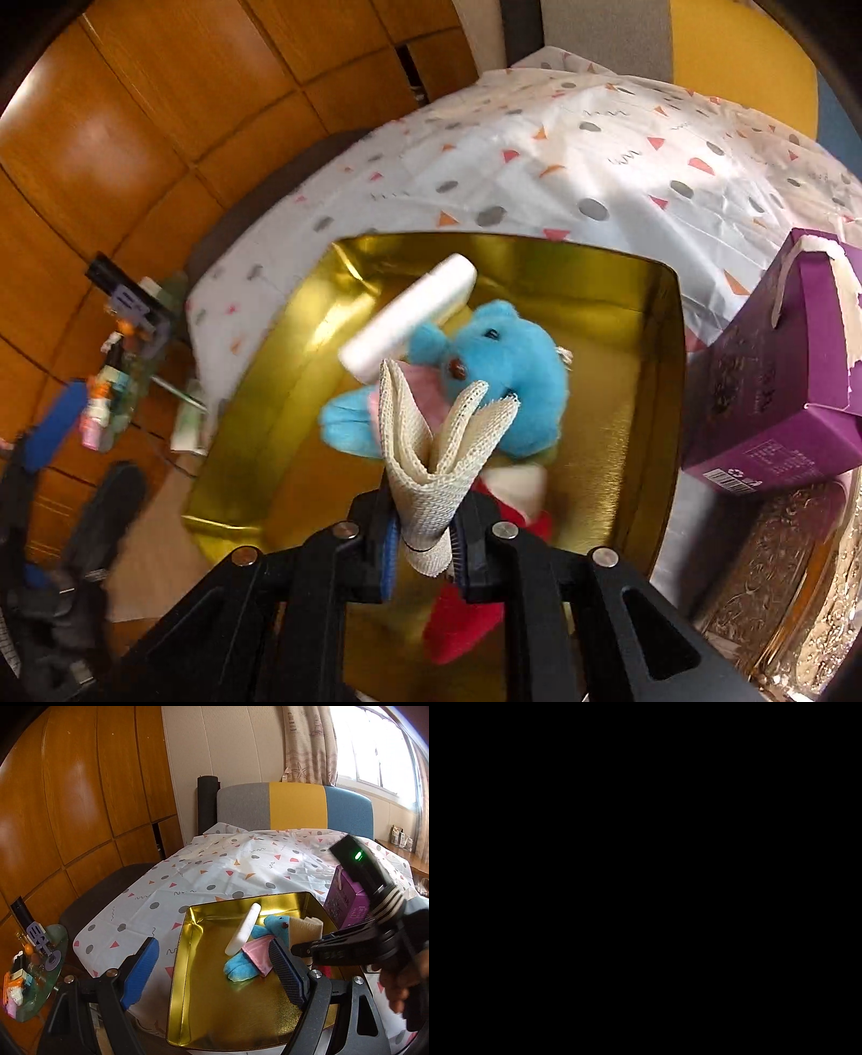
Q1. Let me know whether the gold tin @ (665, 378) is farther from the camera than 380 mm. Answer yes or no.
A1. No

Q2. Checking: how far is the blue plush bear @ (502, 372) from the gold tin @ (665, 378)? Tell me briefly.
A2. 106 mm or so.

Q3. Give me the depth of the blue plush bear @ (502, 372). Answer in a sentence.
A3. That's 145 mm.

